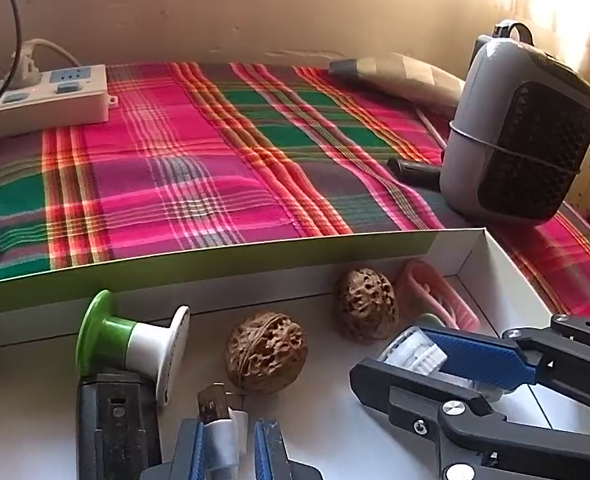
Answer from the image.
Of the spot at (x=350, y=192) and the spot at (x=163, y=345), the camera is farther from the spot at (x=350, y=192).
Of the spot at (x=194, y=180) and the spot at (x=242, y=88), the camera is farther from the spot at (x=242, y=88).
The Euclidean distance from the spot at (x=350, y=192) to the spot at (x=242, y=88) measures 18 cm.
